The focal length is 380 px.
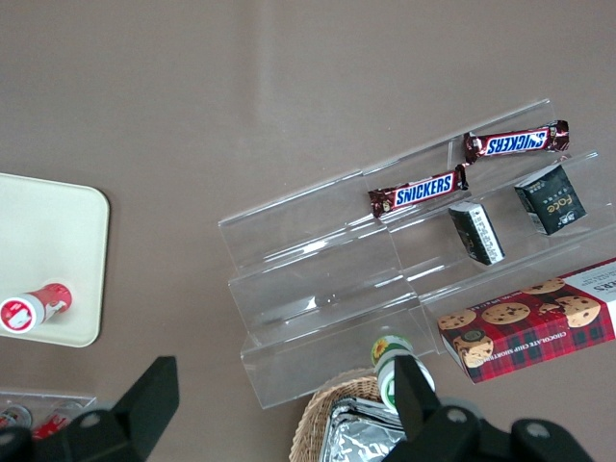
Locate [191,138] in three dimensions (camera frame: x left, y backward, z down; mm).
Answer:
(180, -561, -132)

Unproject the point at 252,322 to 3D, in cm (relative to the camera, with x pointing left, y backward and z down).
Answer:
(9.3, -57.8, 14.4)

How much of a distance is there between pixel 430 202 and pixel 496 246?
0.393 feet

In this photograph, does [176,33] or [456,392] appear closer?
[176,33]

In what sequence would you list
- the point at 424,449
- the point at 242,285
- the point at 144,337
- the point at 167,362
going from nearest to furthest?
the point at 424,449 < the point at 167,362 < the point at 242,285 < the point at 144,337

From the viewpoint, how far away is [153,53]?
547 millimetres

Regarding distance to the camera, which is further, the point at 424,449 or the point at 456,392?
the point at 456,392

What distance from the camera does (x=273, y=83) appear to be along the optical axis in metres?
0.551

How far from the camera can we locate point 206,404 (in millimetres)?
612

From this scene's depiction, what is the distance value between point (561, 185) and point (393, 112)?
0.236m

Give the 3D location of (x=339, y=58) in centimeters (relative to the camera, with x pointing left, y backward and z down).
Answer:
(-3.6, -54.6, -24.3)

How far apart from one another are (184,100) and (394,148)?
12.31 inches

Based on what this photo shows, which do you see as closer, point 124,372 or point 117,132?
point 117,132

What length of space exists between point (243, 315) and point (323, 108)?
331 millimetres

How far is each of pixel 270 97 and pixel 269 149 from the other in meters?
0.074

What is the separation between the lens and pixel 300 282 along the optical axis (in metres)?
0.568

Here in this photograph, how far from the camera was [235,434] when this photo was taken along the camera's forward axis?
615mm

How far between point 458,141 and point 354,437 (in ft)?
1.441

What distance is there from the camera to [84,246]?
1.908 feet

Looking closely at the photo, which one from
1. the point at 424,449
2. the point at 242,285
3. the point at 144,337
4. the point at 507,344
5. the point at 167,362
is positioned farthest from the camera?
the point at 144,337

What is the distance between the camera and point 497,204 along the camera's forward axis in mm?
565

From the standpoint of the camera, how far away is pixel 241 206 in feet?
1.874

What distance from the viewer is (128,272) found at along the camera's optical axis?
1.926ft
